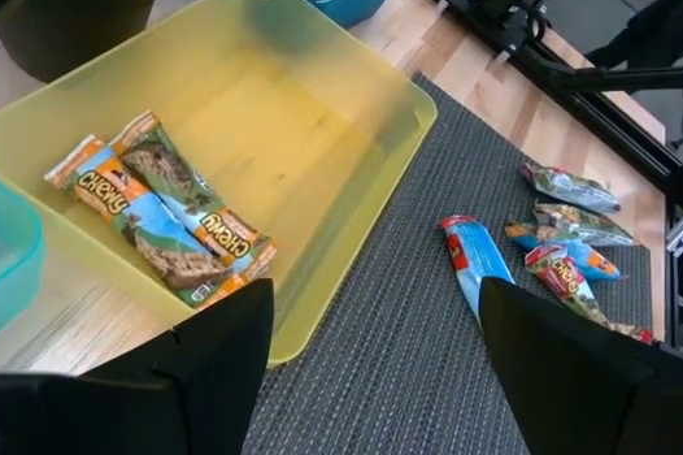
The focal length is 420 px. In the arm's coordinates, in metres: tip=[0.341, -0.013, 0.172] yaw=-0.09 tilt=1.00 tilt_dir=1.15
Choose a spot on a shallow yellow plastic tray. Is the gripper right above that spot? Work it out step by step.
Shallow yellow plastic tray: at (296, 121)
Where the gripper would land: (221, 405)
Gap right in the picture ≈ 0.026 m
Gap up in the picture ≈ 0.231 m
Picture right, in the arm's axes = (cos(yaw), sin(yaw)) = (cos(-0.09), sin(-0.09)) = (0.996, -0.090)
Picture up, in the arm's axes = (-sin(yaw), cos(yaw)) = (0.090, 0.996)
Move = gap right × picture right + gap up × picture up = 0.026 × (0.996, -0.090) + 0.231 × (0.090, 0.996) = (0.047, 0.228) m
New position = tip + move = (0.341, -0.013) + (0.047, 0.228) = (0.388, 0.215) m
Distance to move = √(0.047² + 0.228²) = 0.233 m
Lined up (within 0.02 m)? 0.233 ≥ 0.02, so no
